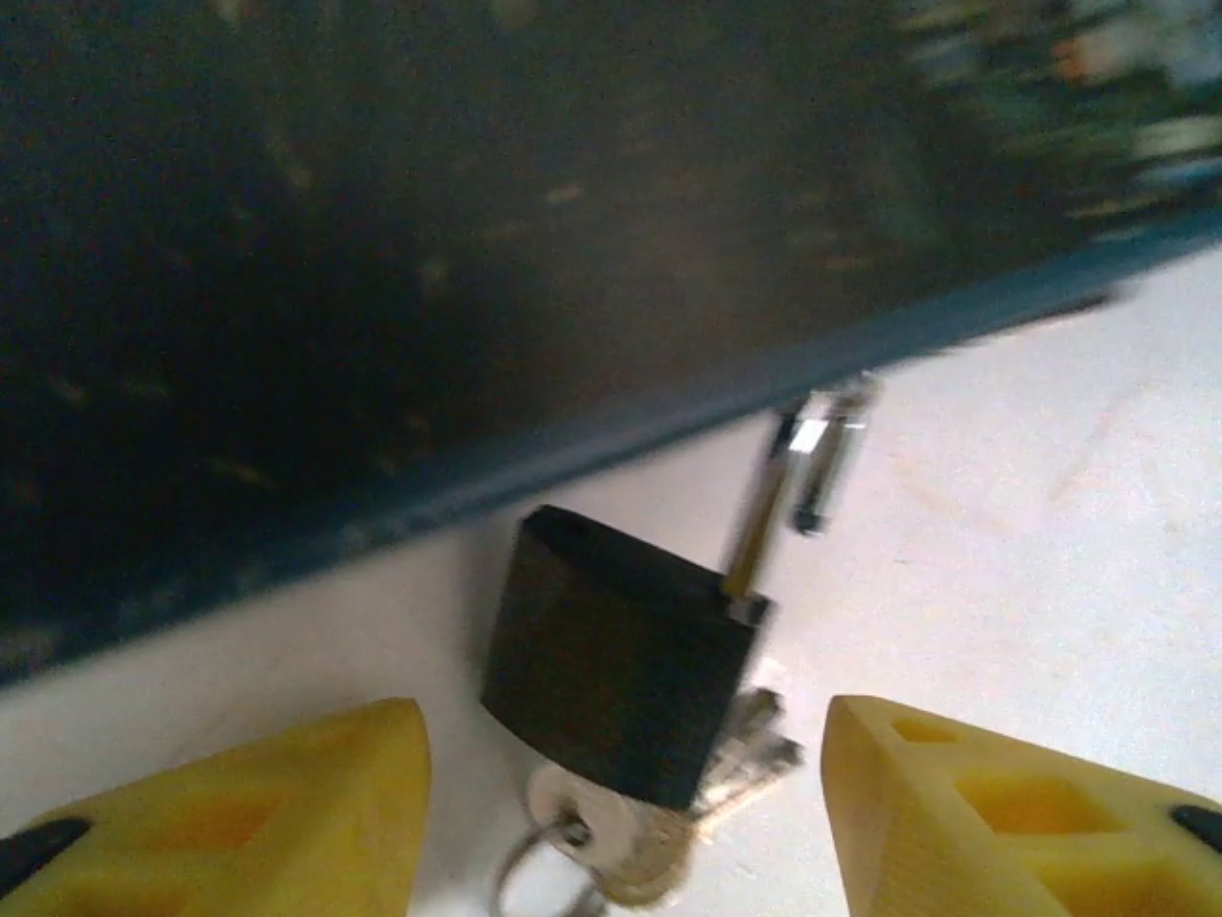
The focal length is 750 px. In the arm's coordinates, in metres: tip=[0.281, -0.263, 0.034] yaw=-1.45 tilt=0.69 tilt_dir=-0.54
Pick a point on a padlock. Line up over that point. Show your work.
Padlock: at (611, 660)
Where the gripper would land: (624, 736)
Offset right in the image ≈ -0.006 m
Offset up in the image ≈ 0.012 m
Image right, in the arm's axes = (cos(yaw), sin(yaw)) = (cos(-1.45), sin(-1.45)) = (0.121, -0.993)
Image up, in the arm's axes = (-sin(yaw), cos(yaw)) = (0.993, 0.121)
Move = offset right × image right + offset up × image up = -0.006 × (0.121, -0.993) + 0.012 × (0.993, 0.121) = (0.011, 0.007) m
Goal = tip + move = (0.281, -0.263) + (0.011, 0.007) = (0.292, -0.256) m
Length of the move = √(0.011² + 0.007²) = 0.013 m
Lined up before the move (within 0.02 m)? 0.013 < 0.02, so yes
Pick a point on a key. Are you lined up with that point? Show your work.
Key: at (640, 841)
Where the gripper would land: (624, 736)
Offset right in the image ≈ 0.008 m
Offset up in the image ≈ -0.019 m
Image right, in the arm's axes = (cos(yaw), sin(yaw)) = (cos(-1.45), sin(-1.45)) = (0.121, -0.993)
Image up, in the arm's axes = (-sin(yaw), cos(yaw)) = (0.993, 0.121)
Move = offset right × image right + offset up × image up = 0.008 × (0.121, -0.993) + (-0.019) × (0.993, 0.121) = (-0.018, -0.010) m
Goal = tip + move = (0.281, -0.263) + (-0.018, -0.010) = (0.263, -0.273) m
Length of the move = √((-0.018)² + (-0.010)²) = 0.021 m
Lined up (within 0.02 m)? 0.021 ≥ 0.02, so no
